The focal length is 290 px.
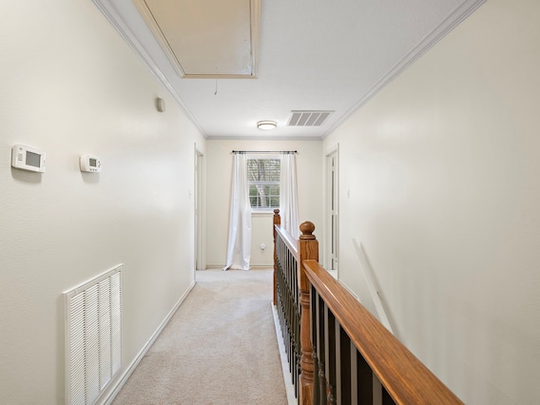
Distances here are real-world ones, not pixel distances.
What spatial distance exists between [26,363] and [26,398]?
131 millimetres

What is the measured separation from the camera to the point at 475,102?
1697 millimetres

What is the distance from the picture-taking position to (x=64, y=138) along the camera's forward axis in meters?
1.28

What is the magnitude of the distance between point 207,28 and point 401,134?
5.80ft

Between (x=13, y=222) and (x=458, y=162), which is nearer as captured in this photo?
(x=13, y=222)

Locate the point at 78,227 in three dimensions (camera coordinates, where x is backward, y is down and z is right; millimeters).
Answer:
(-1390, 122, -933)

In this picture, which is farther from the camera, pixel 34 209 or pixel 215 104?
pixel 215 104

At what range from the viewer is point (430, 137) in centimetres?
213

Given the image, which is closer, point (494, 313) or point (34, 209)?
point (34, 209)

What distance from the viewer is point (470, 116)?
1746 millimetres

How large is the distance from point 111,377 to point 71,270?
79 centimetres

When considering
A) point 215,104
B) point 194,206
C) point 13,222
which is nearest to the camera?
point 13,222

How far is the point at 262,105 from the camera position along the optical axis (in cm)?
344

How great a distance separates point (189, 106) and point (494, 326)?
335 centimetres

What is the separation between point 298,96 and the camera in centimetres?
322

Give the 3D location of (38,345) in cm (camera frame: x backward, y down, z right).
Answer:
(-113, 57, -92)

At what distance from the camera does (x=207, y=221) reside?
17.1ft

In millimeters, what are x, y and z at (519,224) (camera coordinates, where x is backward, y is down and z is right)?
(-1426, 105, 1169)

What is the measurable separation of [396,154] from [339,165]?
67.7 inches

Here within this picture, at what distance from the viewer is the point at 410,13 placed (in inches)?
70.5

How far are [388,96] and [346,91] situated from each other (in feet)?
1.55

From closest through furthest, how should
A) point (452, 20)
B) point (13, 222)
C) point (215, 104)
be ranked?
point (13, 222) → point (452, 20) → point (215, 104)

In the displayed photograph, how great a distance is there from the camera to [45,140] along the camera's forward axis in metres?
1.16
